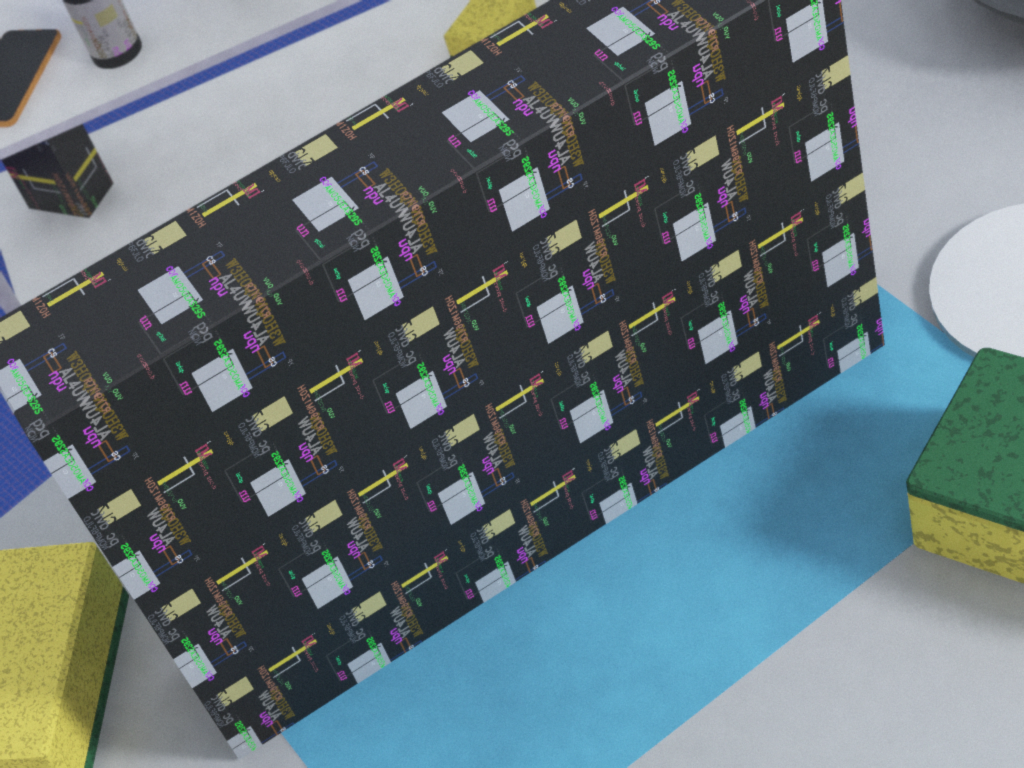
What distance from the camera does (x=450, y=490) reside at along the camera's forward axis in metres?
0.696

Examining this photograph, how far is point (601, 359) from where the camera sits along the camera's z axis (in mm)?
696

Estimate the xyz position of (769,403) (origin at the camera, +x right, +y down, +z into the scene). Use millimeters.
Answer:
(99, 7, 764)

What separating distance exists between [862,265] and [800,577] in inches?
4.69

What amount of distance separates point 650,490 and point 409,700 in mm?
121

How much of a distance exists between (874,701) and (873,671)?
0.47 inches

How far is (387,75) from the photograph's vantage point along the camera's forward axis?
7.907ft

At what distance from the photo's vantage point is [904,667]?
2.260ft

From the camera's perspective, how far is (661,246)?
67.7 centimetres

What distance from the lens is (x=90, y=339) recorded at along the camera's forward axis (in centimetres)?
60.1

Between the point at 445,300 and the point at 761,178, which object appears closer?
the point at 445,300

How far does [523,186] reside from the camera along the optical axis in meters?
0.626

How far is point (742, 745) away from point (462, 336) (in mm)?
172

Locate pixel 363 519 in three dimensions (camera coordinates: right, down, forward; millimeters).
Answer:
(-51, 46, 681)

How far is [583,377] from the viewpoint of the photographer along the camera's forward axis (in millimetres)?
697

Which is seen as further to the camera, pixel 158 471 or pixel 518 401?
pixel 518 401

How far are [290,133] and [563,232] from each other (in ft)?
5.819

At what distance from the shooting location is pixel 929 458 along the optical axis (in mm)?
694

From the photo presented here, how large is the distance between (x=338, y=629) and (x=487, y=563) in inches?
2.41

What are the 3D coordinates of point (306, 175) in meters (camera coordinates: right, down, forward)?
(-0.065, -0.066, 0.627)

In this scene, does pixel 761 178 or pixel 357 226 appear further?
pixel 761 178
